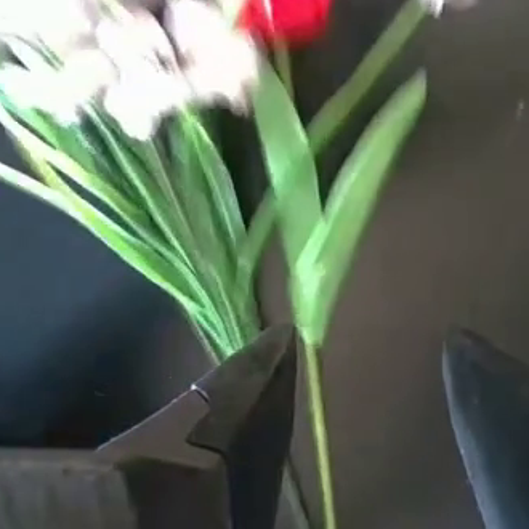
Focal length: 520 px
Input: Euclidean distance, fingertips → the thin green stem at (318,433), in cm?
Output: 12.3
